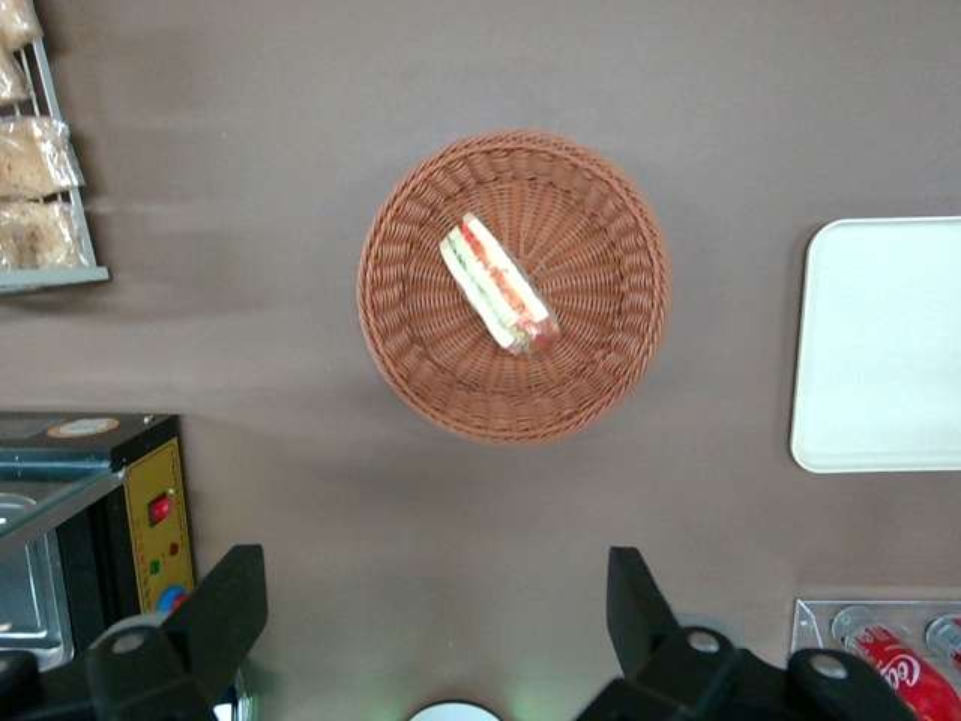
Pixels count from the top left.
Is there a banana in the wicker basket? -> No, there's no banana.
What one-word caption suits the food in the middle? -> Sandwich
Looking down the gripper's axis, how far ahead of the tips is the basket near (x=406, y=340)? Use a full sentence. -> In the gripper's forward direction, the gap from the tips to the basket near (x=406, y=340) measures 433 millimeters.
Camera view: the basket near (x=406, y=340) left or right of the gripper? Use a full sentence. -> With the gripper as reference, the basket near (x=406, y=340) sits to the left.
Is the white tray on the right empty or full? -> The white tray is empty.
